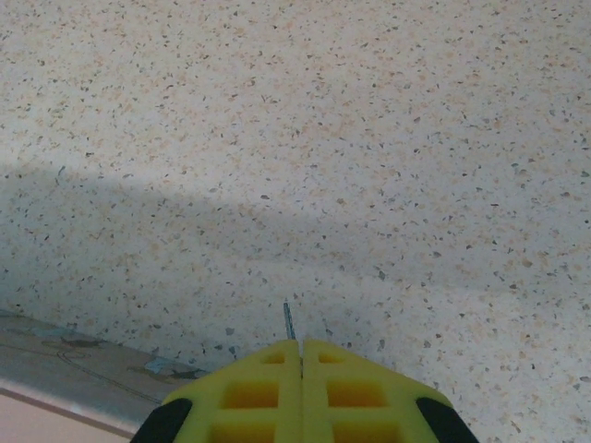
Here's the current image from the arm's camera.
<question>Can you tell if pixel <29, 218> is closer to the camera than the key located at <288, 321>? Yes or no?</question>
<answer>No</answer>
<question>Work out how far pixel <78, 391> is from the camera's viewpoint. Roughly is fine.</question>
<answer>Looks like 10 cm.</answer>
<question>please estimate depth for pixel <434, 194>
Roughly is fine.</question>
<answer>Maybe 18 cm.</answer>
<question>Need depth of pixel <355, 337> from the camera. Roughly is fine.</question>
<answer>I'd say 17 cm.</answer>
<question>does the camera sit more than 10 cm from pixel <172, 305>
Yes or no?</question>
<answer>Yes</answer>
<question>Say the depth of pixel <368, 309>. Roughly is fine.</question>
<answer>It's 17 cm away.</answer>
